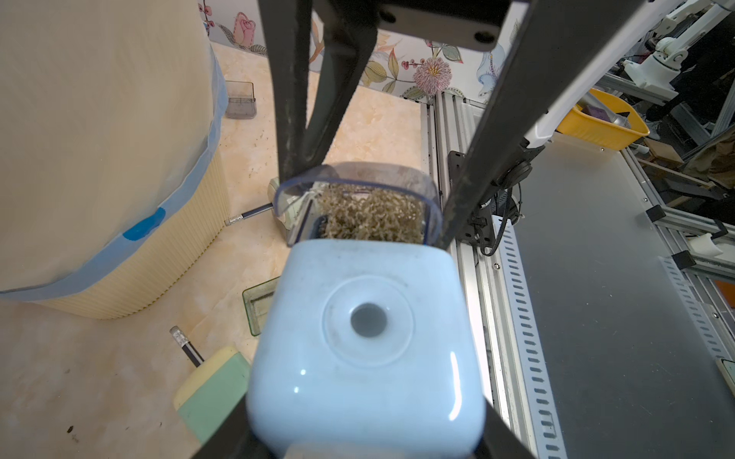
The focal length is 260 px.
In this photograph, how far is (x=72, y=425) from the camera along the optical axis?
230 millimetres

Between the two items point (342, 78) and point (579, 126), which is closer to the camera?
point (342, 78)

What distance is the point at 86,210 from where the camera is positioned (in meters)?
0.162

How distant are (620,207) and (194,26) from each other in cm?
81.6

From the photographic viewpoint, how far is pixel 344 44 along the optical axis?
93mm

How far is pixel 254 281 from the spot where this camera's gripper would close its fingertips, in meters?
0.270

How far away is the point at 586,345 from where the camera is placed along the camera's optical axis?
0.389 meters

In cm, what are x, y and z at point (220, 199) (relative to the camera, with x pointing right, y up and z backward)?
(-17.5, 2.7, -31.5)

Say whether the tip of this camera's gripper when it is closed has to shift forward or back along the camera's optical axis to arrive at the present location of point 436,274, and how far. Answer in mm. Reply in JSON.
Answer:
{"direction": "back", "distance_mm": 32}

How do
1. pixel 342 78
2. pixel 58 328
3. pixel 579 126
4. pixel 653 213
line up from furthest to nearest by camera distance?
pixel 579 126, pixel 653 213, pixel 58 328, pixel 342 78

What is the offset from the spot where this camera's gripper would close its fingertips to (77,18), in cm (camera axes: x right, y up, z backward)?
(-12.5, 13.4, -1.7)

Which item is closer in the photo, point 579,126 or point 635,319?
point 635,319

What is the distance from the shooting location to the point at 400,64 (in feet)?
2.064

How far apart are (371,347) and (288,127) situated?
0.060 m

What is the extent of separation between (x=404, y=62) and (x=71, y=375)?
0.733 meters

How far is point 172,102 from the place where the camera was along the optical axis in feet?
0.583

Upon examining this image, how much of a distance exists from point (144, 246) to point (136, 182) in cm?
7.0

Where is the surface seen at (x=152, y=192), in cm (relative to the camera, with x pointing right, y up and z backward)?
(-16.1, 2.2, -19.6)

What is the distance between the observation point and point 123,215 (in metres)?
0.186

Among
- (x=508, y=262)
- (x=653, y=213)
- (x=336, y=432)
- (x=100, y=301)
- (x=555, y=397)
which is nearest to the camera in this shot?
(x=336, y=432)

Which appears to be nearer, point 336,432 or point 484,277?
point 336,432

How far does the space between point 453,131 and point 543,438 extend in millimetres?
520

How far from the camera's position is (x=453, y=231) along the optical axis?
84 mm

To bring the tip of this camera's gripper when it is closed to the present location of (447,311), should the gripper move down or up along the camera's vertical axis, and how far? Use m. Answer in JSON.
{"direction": "up", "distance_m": 0.032}

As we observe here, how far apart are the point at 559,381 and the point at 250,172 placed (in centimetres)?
52.9

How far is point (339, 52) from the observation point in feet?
0.313

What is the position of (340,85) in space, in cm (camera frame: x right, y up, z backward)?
(-1.0, 5.2, -10.3)
